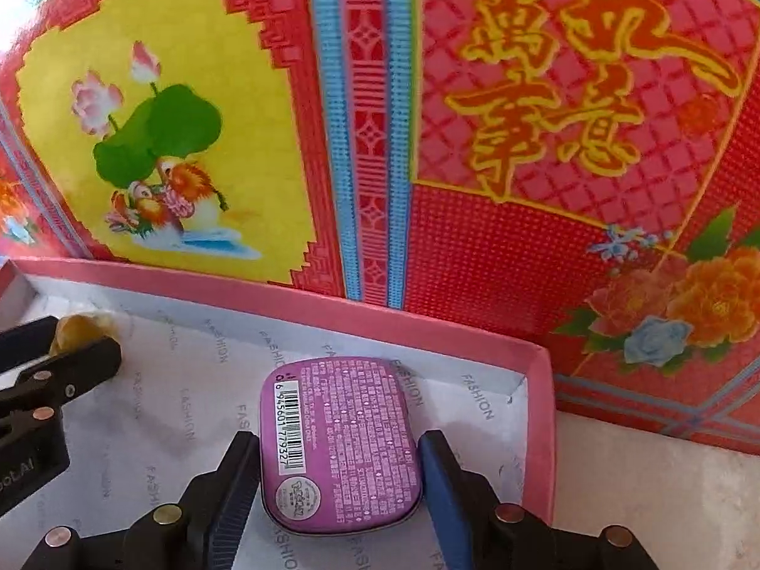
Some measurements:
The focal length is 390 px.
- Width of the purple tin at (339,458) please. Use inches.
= 1.8
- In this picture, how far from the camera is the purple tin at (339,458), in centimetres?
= 10.7
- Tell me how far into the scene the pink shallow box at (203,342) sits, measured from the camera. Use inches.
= 6.1
